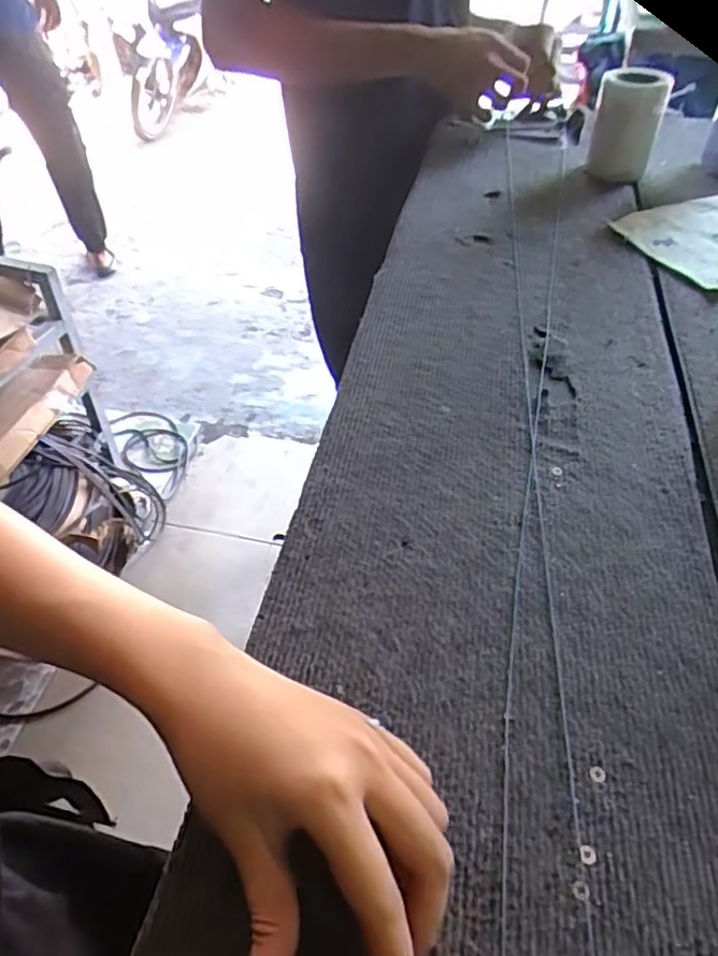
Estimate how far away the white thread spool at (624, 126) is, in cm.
72.8
